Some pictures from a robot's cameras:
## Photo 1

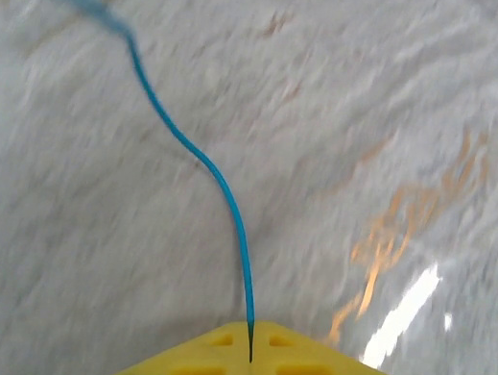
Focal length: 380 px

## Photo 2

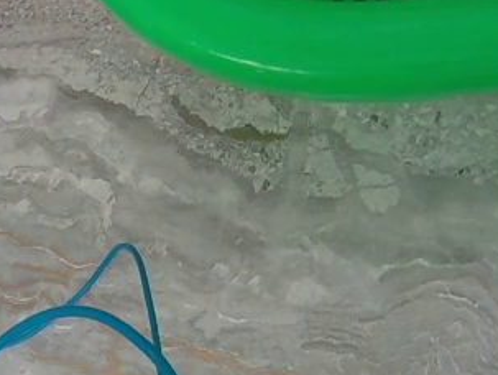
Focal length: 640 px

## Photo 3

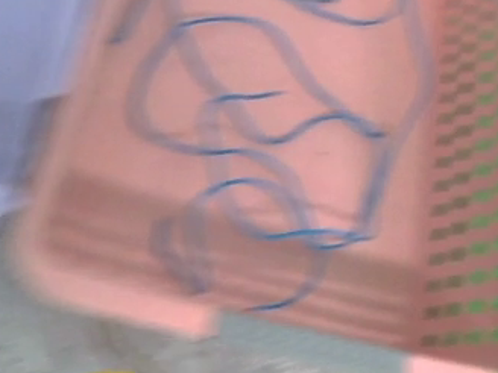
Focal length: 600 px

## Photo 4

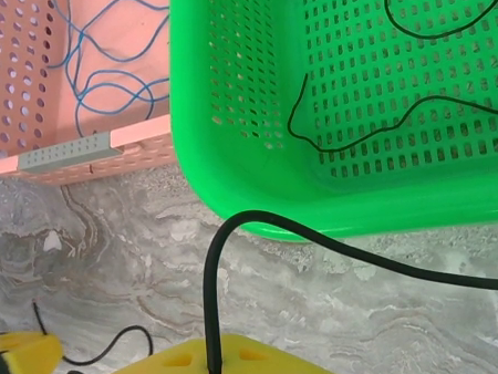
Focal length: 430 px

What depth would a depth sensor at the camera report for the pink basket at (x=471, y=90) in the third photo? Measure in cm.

33.9cm

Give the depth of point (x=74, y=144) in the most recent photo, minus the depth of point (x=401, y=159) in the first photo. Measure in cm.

15.1cm

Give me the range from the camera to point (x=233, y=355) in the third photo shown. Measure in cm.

28.4cm

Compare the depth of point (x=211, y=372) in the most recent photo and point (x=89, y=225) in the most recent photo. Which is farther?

point (x=89, y=225) in the most recent photo

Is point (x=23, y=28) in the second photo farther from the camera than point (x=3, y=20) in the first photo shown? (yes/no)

yes

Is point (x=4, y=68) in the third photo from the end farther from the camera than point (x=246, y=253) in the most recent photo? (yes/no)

no

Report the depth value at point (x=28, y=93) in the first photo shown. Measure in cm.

10.7cm

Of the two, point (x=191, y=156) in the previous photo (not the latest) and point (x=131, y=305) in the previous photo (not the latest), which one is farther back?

point (x=191, y=156) in the previous photo (not the latest)

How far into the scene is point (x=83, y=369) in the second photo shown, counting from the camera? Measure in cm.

20.9cm

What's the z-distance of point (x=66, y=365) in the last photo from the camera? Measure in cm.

32.0cm

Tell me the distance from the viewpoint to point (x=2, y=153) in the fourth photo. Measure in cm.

33.0cm

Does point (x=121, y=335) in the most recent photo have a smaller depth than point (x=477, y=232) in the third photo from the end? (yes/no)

no

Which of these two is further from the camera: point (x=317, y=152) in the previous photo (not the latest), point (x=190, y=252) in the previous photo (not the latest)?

point (x=317, y=152) in the previous photo (not the latest)

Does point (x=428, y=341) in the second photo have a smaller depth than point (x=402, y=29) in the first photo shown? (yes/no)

no

